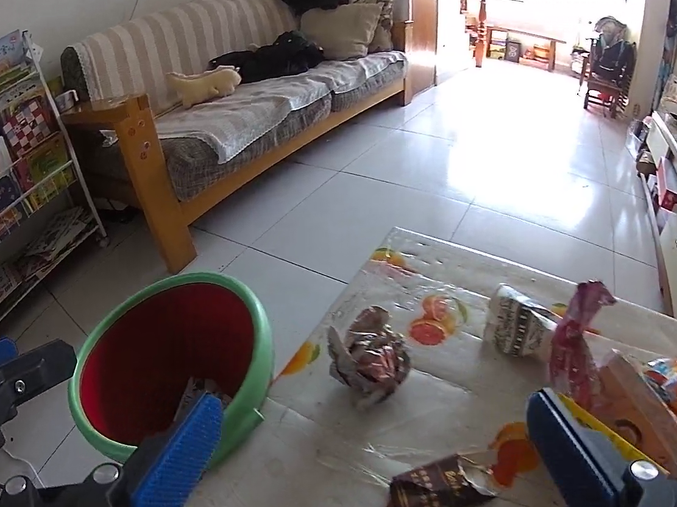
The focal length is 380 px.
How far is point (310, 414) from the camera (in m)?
0.331
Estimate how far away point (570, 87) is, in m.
3.138
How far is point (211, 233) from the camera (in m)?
1.283
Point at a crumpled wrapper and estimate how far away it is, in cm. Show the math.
Location: (369, 362)
Opposite edges: (351, 324), (387, 397)
Span in the image = √((387 - 351)² + (397 - 324)²) = 81 px
Real span ≈ 7.3 cm
Depth = focal length × real span / span in the image = 380 × 7.3 / 81 = 34.2 cm
